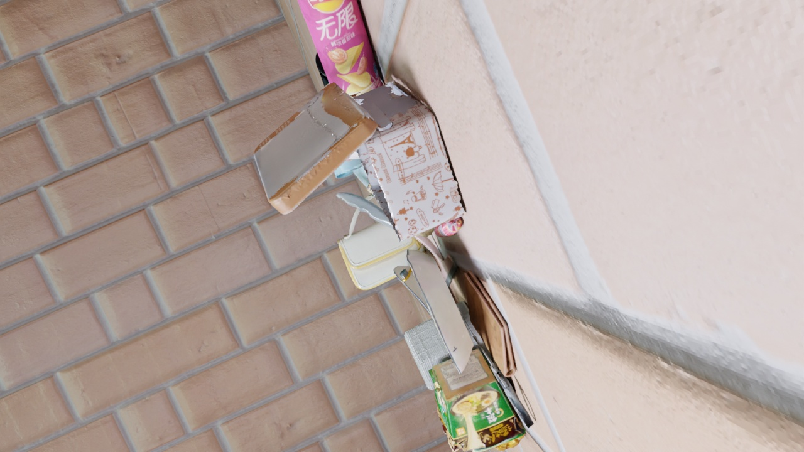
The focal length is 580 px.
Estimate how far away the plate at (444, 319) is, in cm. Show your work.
Edges: (409, 250), (466, 367)
Real size ≈ 17.9 cm
Apparent size = √((466 - 409)² + (367 - 250)²) = 130 px
Depth = focal length × real size / apparent size = 580 × 17.9 / 130 = 79.9 cm
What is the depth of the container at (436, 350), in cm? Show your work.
Edges: (416, 364), (476, 332)
Real size ≈ 11.2 cm
Apparent size = √((476 - 416)² + (364 - 332)²) = 68 px
Depth = focal length × real size / apparent size = 580 × 11.2 / 68 = 95.5 cm
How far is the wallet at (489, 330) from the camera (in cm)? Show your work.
Edges: (461, 273), (516, 369)
Real size ≈ 14.2 cm
Apparent size = √((516 - 461)² + (369 - 273)²) = 111 px
Depth = focal length × real size / apparent size = 580 × 14.2 / 111 = 74.2 cm
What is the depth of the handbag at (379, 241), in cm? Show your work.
Edges: (337, 196), (407, 262)
Real size ≈ 19.9 cm
Apparent size = √((407 - 337)² + (262 - 196)²) = 96 px
Depth = focal length × real size / apparent size = 580 × 19.9 / 96 = 120.2 cm
